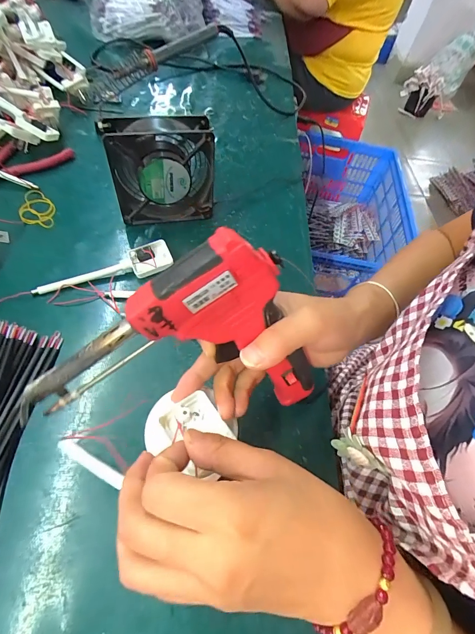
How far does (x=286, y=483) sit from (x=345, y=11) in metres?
1.250

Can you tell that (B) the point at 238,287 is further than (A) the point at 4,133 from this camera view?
No

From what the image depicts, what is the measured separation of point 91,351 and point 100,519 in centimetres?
14.8

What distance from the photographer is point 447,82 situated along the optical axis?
206.2cm

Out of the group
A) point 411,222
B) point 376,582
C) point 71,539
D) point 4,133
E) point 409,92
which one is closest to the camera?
point 376,582

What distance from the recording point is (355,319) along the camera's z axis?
250 millimetres

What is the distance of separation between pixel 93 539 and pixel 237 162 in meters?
0.534

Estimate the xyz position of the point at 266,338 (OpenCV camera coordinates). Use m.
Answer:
(0.019, 0.014, 0.208)

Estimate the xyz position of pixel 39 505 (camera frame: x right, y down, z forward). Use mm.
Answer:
(-157, 149, 254)

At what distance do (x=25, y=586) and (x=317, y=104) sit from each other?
57.47 inches

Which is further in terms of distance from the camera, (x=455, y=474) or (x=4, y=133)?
(x=4, y=133)

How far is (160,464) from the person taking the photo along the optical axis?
167mm

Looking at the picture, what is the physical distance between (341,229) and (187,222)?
867mm

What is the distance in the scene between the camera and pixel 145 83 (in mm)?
600

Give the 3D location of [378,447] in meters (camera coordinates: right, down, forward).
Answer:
(0.079, 0.073, 0.179)

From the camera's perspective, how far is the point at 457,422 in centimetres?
17.1

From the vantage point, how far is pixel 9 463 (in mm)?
266

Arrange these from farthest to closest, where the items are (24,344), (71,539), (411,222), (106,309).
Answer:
(411,222)
(106,309)
(24,344)
(71,539)

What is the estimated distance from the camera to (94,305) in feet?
1.176

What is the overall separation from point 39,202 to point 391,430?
0.484 metres

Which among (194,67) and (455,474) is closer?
(455,474)

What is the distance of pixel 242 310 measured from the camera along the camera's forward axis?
20.4 centimetres

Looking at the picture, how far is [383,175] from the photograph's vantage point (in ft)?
4.020
